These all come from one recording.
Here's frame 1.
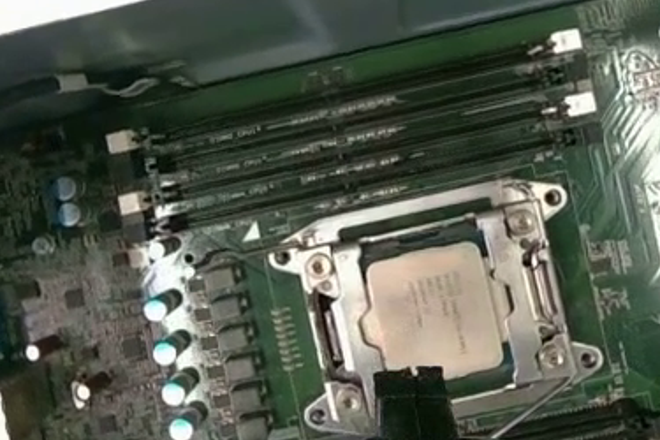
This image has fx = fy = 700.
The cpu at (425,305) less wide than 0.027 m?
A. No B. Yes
A.
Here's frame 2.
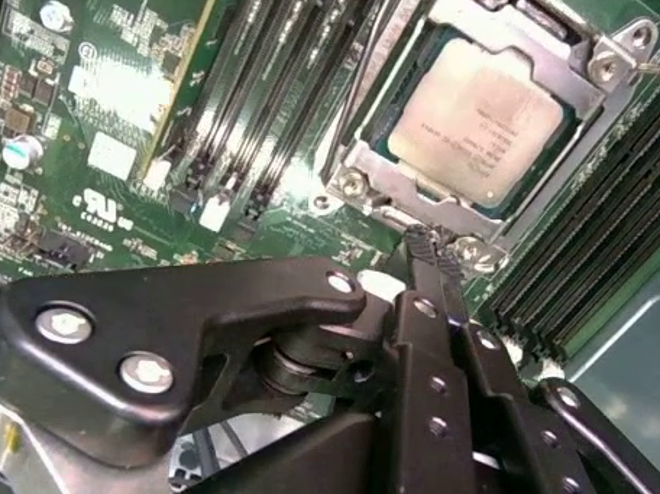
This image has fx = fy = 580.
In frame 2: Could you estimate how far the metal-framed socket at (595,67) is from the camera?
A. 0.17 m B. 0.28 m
A.
